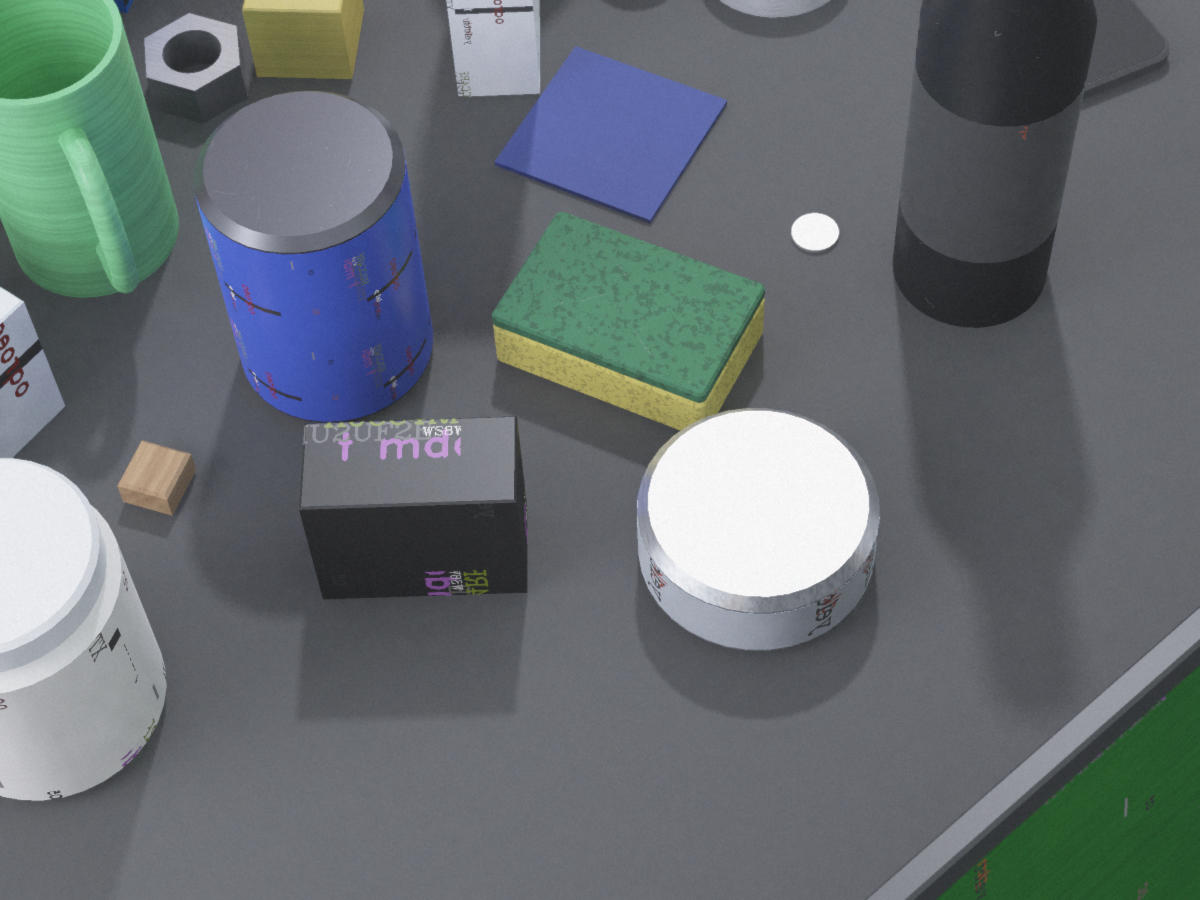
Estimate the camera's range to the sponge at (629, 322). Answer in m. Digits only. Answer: 0.860
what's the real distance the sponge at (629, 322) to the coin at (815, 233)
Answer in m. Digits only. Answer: 0.100
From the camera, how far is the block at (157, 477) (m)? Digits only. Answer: 0.848
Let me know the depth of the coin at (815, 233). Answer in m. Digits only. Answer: 0.915
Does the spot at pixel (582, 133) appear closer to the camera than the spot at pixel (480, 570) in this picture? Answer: No
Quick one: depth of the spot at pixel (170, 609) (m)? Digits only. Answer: 0.832
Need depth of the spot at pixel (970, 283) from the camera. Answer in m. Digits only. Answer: 0.867
